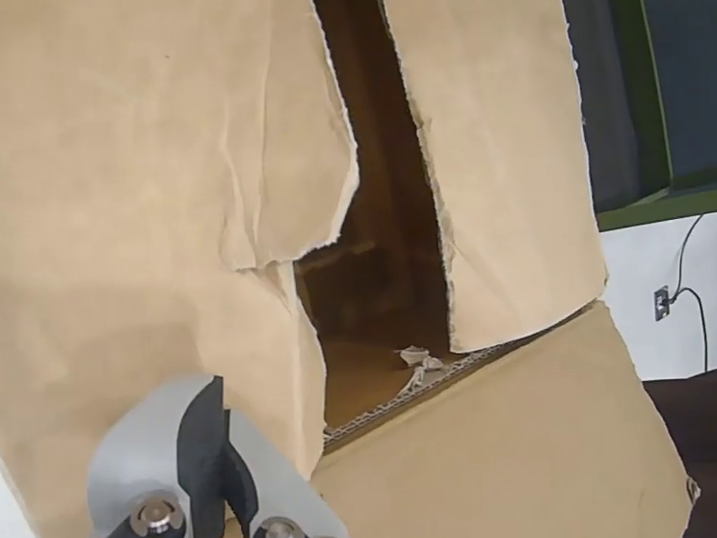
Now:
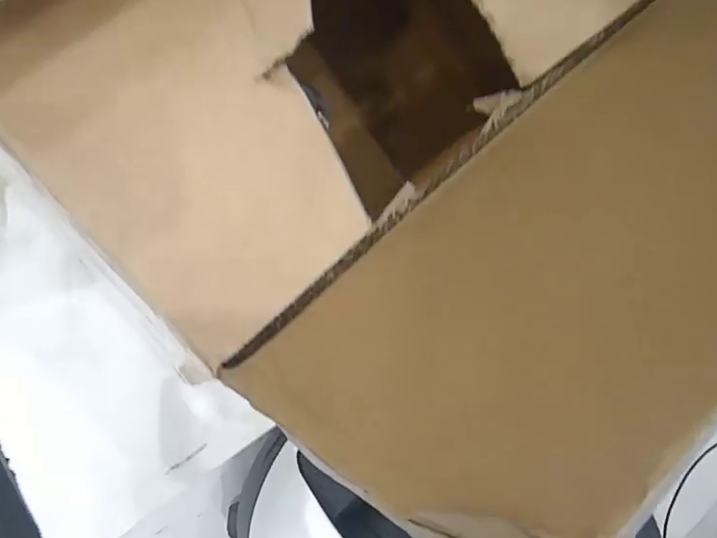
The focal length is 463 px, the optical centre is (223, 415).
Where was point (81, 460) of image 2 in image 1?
out of view
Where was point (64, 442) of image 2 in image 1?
out of view
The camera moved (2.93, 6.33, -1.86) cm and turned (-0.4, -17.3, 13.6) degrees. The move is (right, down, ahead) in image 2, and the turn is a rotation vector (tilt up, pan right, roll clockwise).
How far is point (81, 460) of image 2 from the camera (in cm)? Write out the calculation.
In image 1: out of view, so can't triangulate
Estimated depth: about 32.1 cm
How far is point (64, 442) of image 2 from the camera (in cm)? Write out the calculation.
In image 1: out of view, so can't triangulate
Estimated depth: about 31.8 cm
